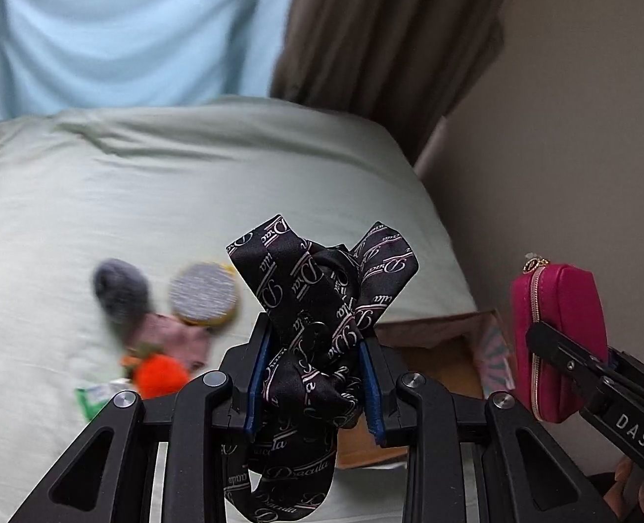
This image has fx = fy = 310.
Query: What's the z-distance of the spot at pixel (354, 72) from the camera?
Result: Depth: 27.0 inches.
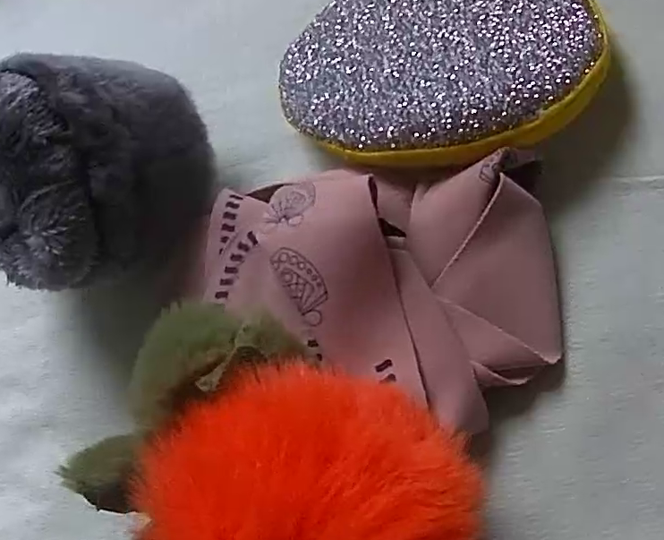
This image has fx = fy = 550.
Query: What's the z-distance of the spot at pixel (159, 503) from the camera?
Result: Depth: 3.2 inches.
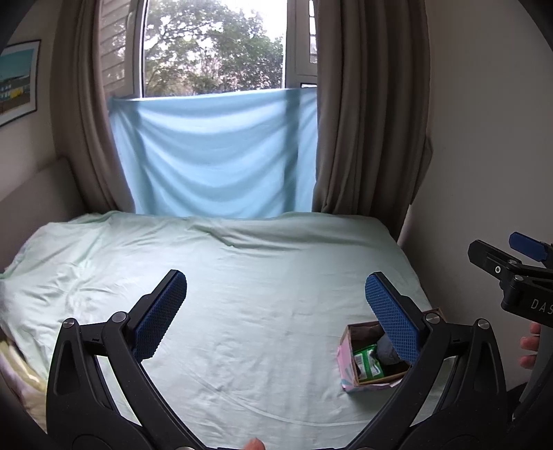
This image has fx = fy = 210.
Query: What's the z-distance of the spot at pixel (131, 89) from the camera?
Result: Depth: 31.2 inches.
